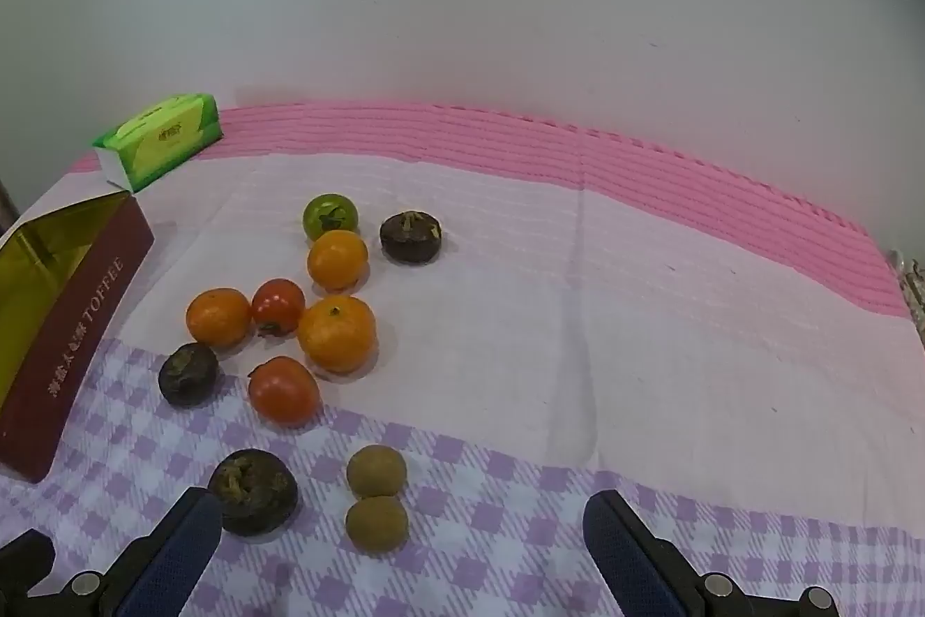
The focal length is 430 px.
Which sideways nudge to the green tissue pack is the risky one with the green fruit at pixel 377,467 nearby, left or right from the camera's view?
right
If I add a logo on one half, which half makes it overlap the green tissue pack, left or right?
left
